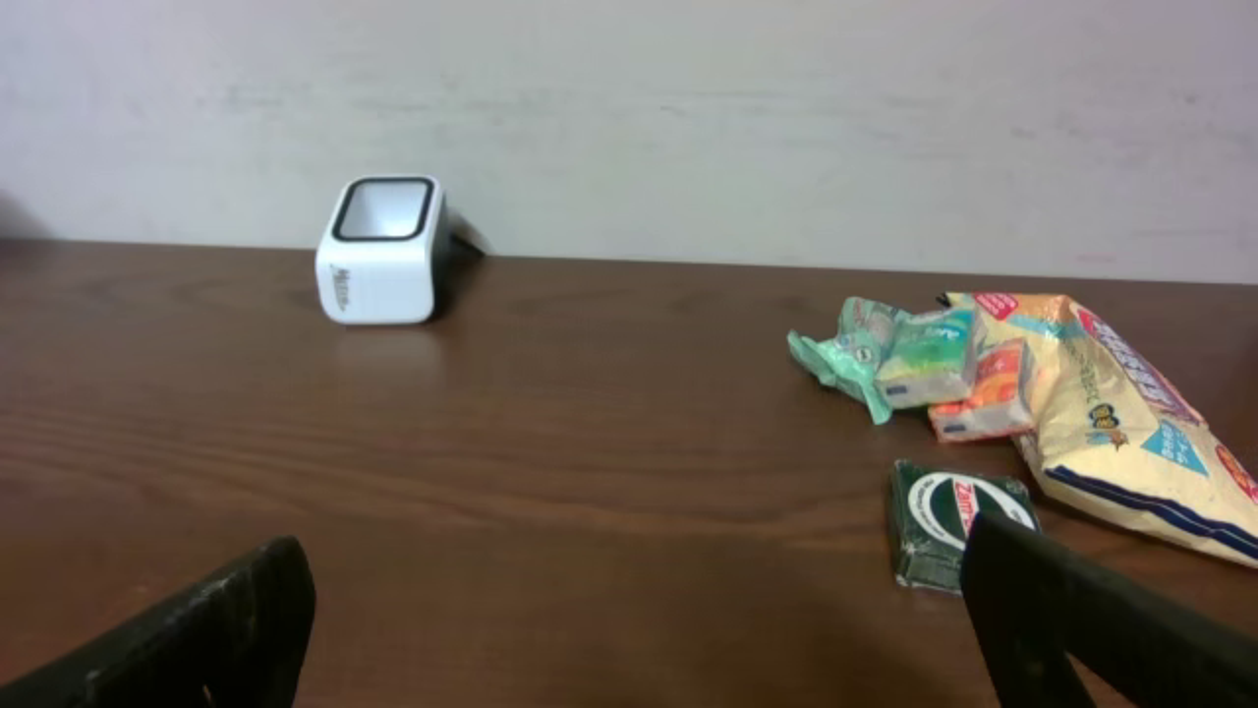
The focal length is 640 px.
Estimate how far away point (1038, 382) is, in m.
0.374
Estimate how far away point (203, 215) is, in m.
0.638
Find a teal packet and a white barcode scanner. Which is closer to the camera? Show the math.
Teal packet: at (846, 356), depth ≈ 42.0 cm
White barcode scanner: at (382, 254), depth ≈ 47.7 cm
Comparison: 42.0 < 47.7
Closer to the camera: teal packet
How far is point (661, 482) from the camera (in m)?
0.357
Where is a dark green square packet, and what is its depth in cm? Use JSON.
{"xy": [940, 498], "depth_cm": 31.6}
